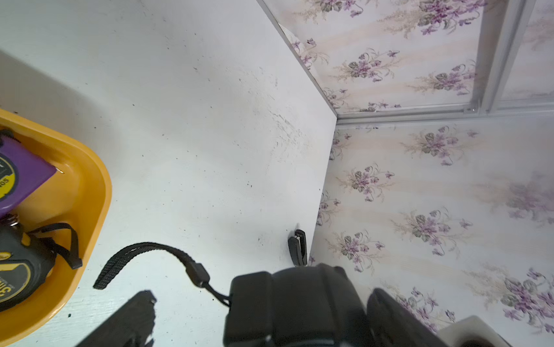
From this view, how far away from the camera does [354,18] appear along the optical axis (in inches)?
19.35

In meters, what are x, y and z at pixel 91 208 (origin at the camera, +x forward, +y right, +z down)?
(0.209, -0.189, 0.033)

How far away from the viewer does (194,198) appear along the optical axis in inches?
14.03

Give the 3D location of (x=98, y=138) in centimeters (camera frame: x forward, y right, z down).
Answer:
(24.4, -21.1, -3.9)

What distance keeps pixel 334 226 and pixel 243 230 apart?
43.3 cm

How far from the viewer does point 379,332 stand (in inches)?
3.51

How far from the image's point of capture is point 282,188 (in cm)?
55.9

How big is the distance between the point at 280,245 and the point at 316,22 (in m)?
0.512

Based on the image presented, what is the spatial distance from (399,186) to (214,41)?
0.650 meters

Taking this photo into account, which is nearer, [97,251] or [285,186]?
[97,251]

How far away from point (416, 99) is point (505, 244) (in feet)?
1.333

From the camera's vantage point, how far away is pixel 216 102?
37.6 cm

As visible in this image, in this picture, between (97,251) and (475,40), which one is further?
(475,40)

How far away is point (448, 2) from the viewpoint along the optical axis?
0.427 m

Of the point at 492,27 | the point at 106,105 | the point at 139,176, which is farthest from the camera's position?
the point at 492,27

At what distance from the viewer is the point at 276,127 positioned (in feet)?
1.704

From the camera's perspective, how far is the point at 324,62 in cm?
62.6

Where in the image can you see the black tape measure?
(290, 308)
